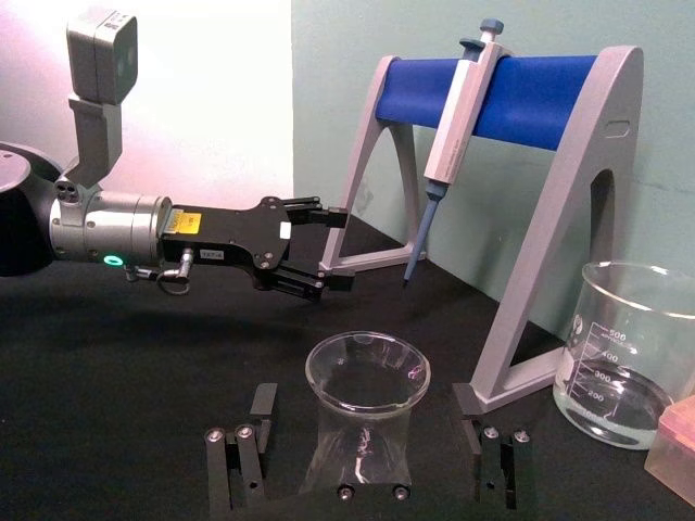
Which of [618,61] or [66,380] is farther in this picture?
[66,380]

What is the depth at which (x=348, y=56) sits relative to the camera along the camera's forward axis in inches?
29.61

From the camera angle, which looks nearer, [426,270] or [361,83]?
[426,270]

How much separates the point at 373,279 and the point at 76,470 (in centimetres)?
37.6

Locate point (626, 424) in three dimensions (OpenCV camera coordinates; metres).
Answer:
(0.203, 0.119, 0.306)

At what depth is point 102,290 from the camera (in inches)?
19.75

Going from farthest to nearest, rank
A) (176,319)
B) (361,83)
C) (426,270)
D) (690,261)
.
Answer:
1. (361,83)
2. (426,270)
3. (176,319)
4. (690,261)

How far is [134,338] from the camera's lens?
41.5 cm

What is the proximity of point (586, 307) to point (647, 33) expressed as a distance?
22.9 centimetres

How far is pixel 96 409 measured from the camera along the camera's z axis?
0.32m

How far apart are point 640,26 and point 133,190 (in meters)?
0.96

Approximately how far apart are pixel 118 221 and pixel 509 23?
0.43 m

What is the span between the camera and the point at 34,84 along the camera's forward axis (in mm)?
836

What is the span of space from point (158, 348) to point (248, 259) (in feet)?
0.49

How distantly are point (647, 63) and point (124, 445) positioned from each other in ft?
1.62

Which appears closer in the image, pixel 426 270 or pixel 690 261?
pixel 690 261

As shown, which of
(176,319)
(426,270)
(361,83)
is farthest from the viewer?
(361,83)

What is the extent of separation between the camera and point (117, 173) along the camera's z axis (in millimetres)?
951

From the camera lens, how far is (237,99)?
0.96 m

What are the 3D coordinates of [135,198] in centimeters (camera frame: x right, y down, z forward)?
(-15.9, -4.7, 32.2)

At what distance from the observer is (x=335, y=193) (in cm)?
87.7

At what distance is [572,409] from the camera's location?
1.084 ft

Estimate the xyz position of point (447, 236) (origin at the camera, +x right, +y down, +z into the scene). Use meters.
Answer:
(0.143, -0.034, 0.595)
